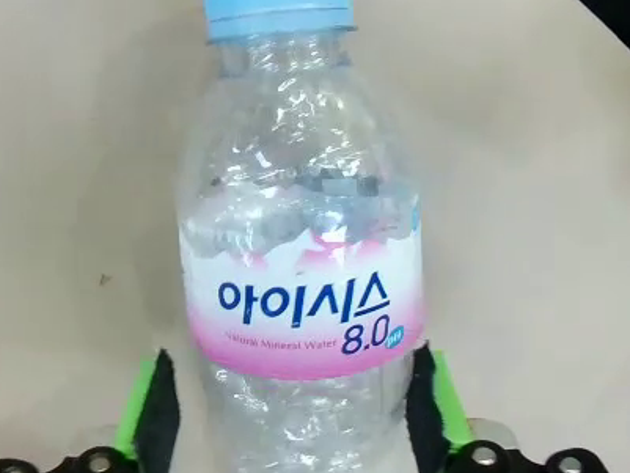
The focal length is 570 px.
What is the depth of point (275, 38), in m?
0.107
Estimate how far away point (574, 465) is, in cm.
9.1
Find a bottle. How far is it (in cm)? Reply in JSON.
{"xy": [300, 203], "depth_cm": 10.9}
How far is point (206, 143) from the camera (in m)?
0.117
